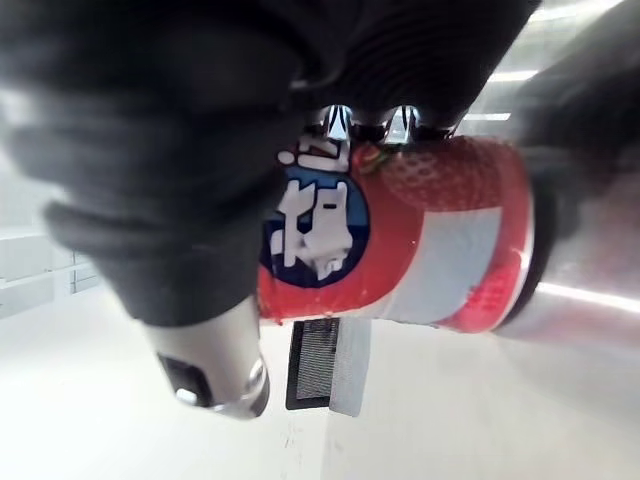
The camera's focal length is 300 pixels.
(1) Nearer to camera: point (342, 51), or the gum canister at (429, 240)? Use a full sentence.
Solution: Comparing point (342, 51) with the gum canister at (429, 240), the nearer to the camera is point (342, 51).
(2) Does point (576, 57) or point (434, 191) sit farther from the camera? Use a full sentence.
Solution: Comparing how far point (576, 57) and point (434, 191) are from the camera, the farther is point (576, 57).
(3) what's the real distance point (321, 160) to the gum canister at (429, 240)
Use a full sentence.
Solution: The distance from point (321, 160) to the gum canister at (429, 240) is 4.2 cm.
